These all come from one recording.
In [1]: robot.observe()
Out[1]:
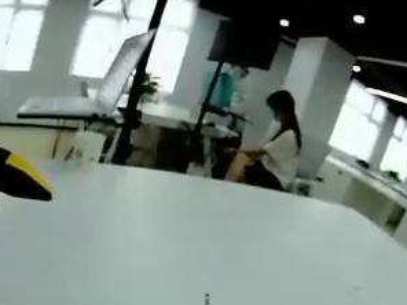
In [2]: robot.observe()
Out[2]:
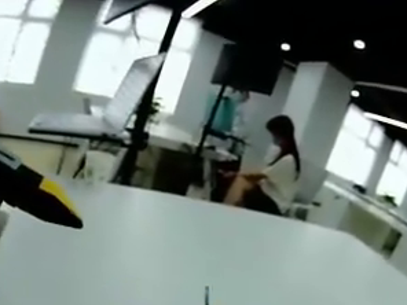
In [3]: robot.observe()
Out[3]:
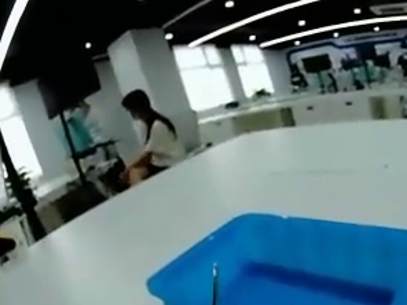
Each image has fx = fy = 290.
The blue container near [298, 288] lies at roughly 0.2 meters from the camera.
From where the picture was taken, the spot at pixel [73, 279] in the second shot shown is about 0.3 meters away.
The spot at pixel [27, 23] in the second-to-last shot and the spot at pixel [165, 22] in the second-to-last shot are 2.0 meters apart.
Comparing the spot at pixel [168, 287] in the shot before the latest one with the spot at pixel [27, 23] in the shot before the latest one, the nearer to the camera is the spot at pixel [168, 287] in the shot before the latest one.
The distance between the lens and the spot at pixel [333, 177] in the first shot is 3.0 meters.
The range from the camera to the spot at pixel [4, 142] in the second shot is 3.4 meters.
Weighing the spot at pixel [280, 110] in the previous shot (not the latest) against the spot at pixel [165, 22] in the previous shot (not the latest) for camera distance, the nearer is the spot at pixel [165, 22] in the previous shot (not the latest).
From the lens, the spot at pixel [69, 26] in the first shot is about 3.6 meters away.
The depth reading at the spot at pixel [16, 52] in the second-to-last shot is 3.4 meters.
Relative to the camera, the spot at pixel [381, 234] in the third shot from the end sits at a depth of 0.9 meters.
